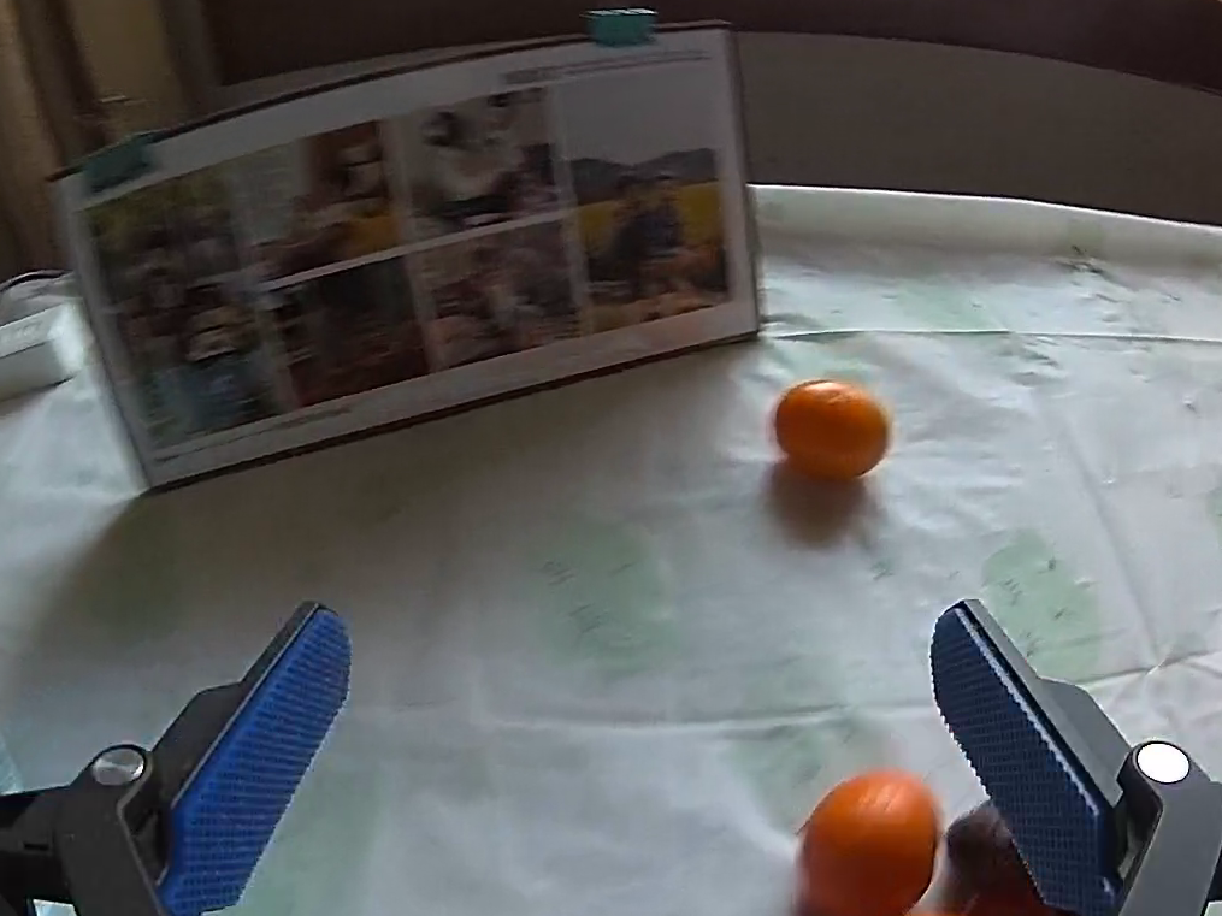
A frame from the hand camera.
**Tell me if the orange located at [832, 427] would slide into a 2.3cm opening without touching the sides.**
no

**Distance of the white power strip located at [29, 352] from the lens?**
approx. 32.7cm

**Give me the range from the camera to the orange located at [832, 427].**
approx. 26.2cm

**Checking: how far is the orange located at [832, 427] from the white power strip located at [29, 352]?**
approx. 43.3cm

